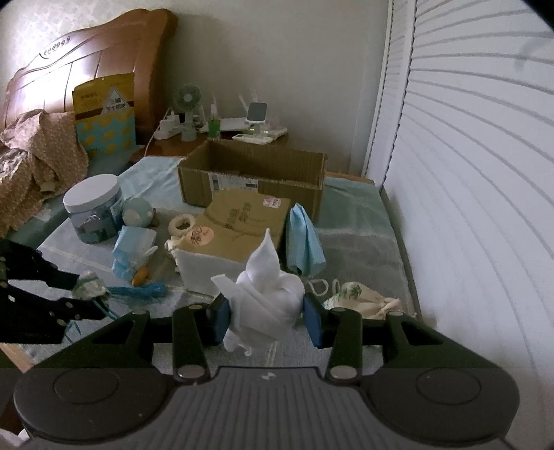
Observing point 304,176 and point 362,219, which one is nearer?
point 362,219

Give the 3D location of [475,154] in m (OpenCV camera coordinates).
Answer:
(0.211, -0.085, 0.193)

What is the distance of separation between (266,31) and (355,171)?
0.70 meters

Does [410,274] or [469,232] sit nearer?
[469,232]

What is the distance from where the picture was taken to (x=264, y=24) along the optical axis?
0.76 metres

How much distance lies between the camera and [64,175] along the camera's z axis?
0.66m

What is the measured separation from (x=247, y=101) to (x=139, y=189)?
71.3cm

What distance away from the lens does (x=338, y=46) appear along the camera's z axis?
2.512 feet

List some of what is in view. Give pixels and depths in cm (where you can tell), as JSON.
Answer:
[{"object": "open cardboard box", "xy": [252, 172]}, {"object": "hanging blue cloth", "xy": [305, 238], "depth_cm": 28.8}, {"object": "cream drawstring bag", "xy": [360, 298], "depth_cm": 23.5}]

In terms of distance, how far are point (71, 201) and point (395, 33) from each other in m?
0.96

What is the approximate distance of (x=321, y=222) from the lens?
15.31 inches

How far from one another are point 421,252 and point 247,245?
23.4 centimetres

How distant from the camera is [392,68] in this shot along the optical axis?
637mm

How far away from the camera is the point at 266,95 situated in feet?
3.10

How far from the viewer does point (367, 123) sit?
90.3 cm

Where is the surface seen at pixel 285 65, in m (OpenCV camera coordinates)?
(0.063, -0.675, 0.857)

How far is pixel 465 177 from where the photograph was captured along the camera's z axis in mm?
214

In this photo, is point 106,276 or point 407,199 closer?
point 106,276
